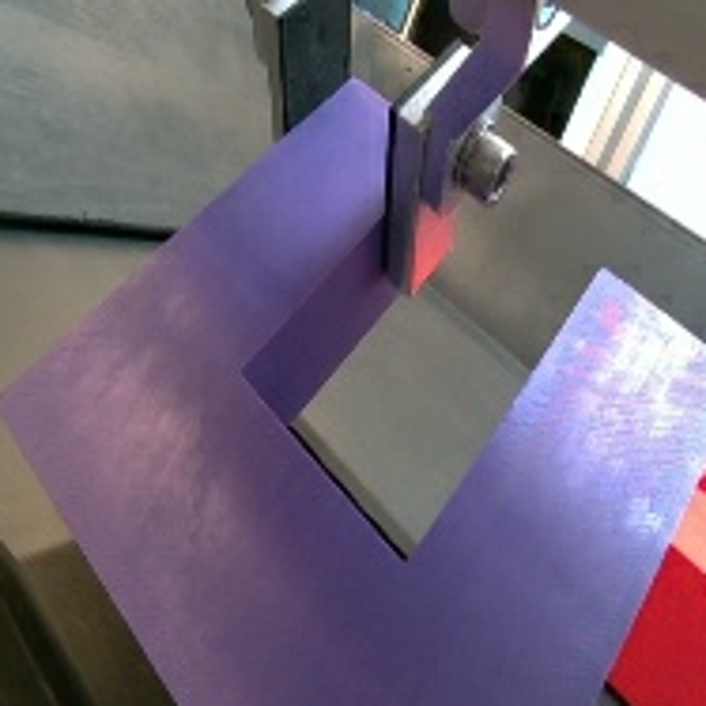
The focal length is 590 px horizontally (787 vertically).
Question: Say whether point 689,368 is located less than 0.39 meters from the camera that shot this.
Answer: Yes.

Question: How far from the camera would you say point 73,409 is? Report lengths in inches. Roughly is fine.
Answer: Somewhere near 6 inches.

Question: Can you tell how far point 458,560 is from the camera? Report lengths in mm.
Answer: Around 141 millimeters.

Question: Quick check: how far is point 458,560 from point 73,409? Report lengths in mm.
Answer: The distance is about 103 millimeters.

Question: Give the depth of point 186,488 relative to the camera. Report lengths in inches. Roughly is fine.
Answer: That's 6 inches.

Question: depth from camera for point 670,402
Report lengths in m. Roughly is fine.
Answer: 0.16 meters, roughly.

